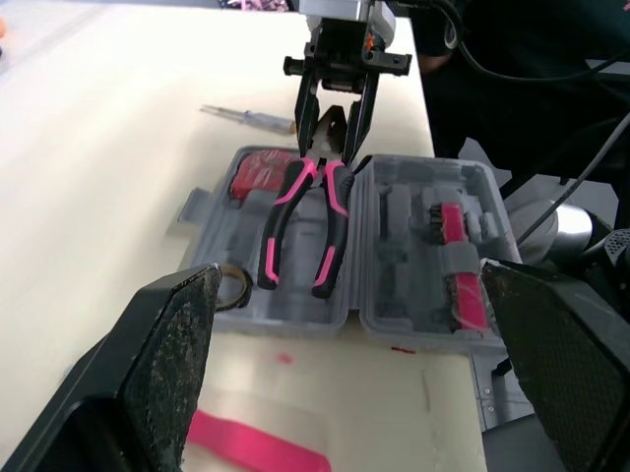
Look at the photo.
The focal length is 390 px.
Question: Checking: how far is the open tool case located at (405, 216) from my camera right now, in meters?
Answer: 0.323 m or so.

Question: Checking: how far is the surface at (606, 336) from my camera right now, in meters?
Answer: 0.062 m or so.

Question: Checking: how far is the surface at (472, 194) from my camera right now, in meters?
Answer: 0.354 m or so.

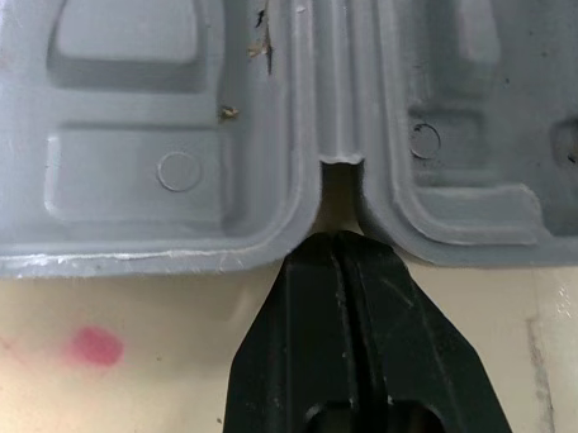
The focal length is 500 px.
Question: Checking: how far is the surface at (242, 24) from my camera right now, in meters?
Answer: 0.094 m or so.

Question: Checking: how far is the surface at (407, 194) from my camera right now, in meters?
Answer: 0.080 m or so.

Question: Checking: how far is the surface at (129, 415) from my camera right now, in meters?
Answer: 0.092 m or so.

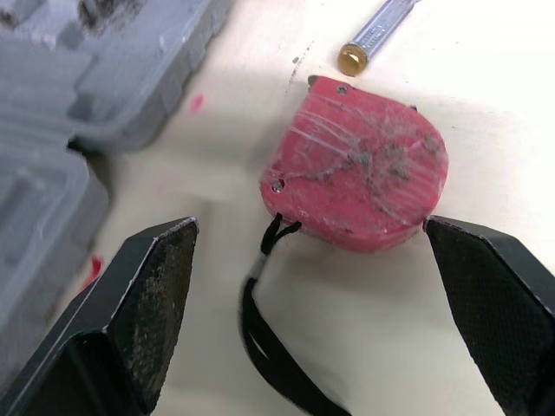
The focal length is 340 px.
Question: Checking: how far is the limp black strap located at (259, 334) from my camera right now, in meters?
Answer: 0.102 m or so.

Question: Checking: how far is the surface at (270, 282) from my camera right now, in meters?
Answer: 0.111 m or so.

Question: Checking: how far is the tape measure located at (360, 173) from my camera right now, in meters?
Answer: 0.108 m or so.

